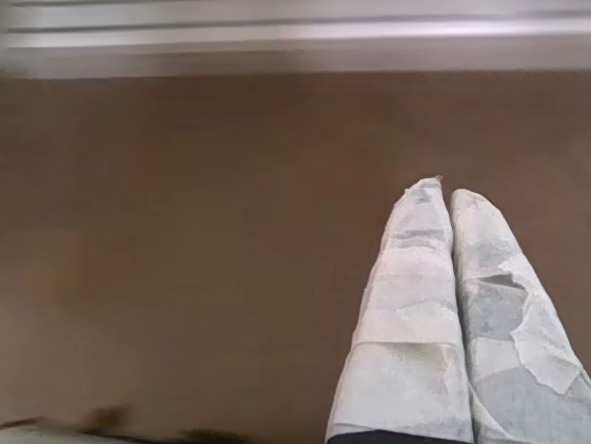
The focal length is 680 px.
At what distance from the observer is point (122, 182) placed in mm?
958

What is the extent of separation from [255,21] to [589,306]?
0.54 meters

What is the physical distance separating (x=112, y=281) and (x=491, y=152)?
1.687 ft

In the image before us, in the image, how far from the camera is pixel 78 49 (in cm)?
96.8

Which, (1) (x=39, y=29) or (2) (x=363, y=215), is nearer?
(2) (x=363, y=215)

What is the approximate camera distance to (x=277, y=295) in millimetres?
844

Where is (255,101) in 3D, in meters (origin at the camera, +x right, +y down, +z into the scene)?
(-0.049, -0.161, 0.932)

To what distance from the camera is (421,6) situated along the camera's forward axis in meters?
0.82

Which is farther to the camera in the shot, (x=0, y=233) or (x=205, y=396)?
(x=0, y=233)

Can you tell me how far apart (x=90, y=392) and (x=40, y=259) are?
200 millimetres

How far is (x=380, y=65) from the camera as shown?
872 millimetres

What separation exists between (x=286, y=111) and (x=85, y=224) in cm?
31.0

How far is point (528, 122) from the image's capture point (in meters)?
0.81

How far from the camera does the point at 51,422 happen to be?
2.910 ft

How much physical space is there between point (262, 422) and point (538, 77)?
0.54 metres

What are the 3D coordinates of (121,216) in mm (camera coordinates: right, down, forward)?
(-227, -6, 943)

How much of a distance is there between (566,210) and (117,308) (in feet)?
1.89

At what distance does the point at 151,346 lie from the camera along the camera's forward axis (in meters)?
0.88

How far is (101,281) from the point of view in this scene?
92.5 cm

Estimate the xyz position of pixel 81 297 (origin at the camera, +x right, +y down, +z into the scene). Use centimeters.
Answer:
(-27.5, 10.0, 92.7)
